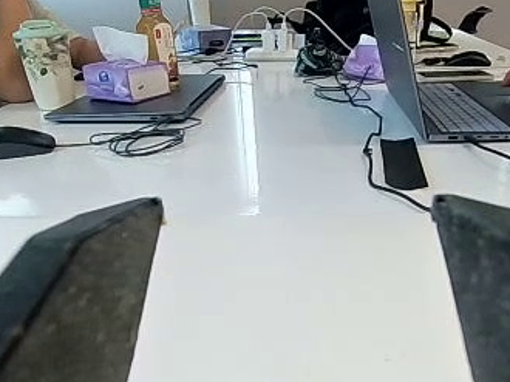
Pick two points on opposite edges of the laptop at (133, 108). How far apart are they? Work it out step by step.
True size ≈ 26.2 cm
Edges: (70, 123), (215, 91)
Size in pixels = √((215 - 70)² + (123 - 91)²) = 148 px
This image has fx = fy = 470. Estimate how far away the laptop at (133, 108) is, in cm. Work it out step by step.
Distance = focal length · true size / size in pixels = 470 · 26.2 / 148 = 83.2 cm
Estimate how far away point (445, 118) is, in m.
0.712
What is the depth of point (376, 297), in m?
0.349
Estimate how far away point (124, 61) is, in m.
0.820
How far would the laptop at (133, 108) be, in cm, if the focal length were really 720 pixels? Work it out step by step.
Distance = focal length · true size / size in pixels = 720 · 26.2 / 148 = 127.5 cm
